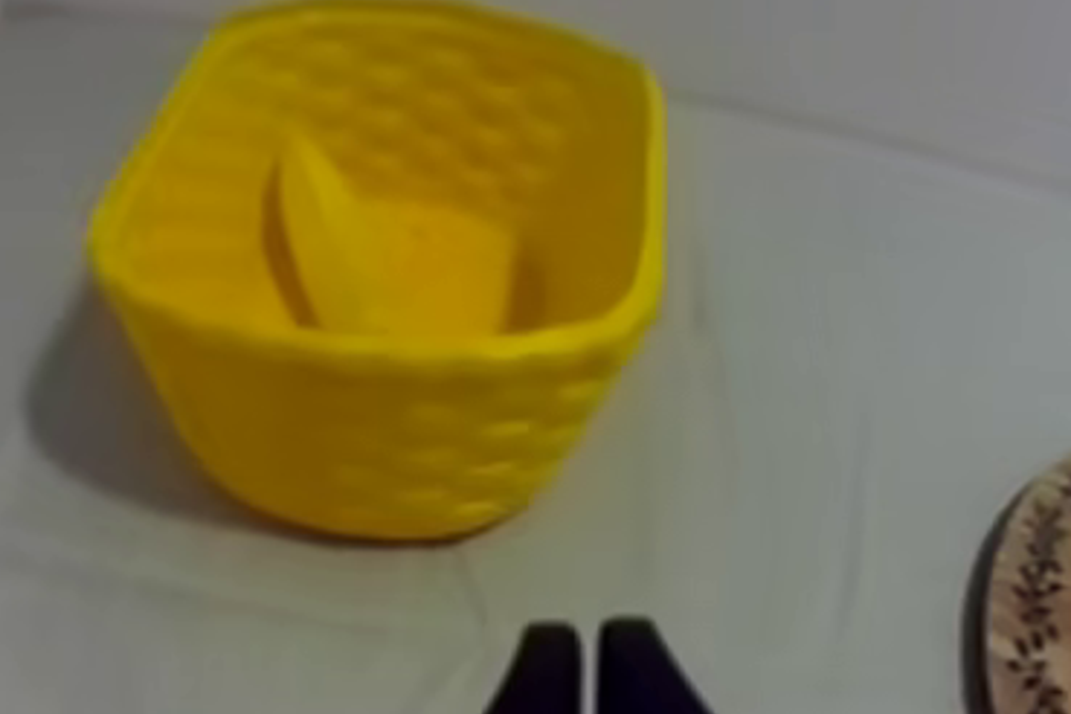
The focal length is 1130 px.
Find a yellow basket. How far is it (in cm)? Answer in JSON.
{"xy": [387, 454], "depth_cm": 36.0}
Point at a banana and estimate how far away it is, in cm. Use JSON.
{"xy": [323, 248], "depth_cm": 50.4}
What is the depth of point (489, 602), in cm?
40.9
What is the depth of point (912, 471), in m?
0.492
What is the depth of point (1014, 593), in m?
0.434
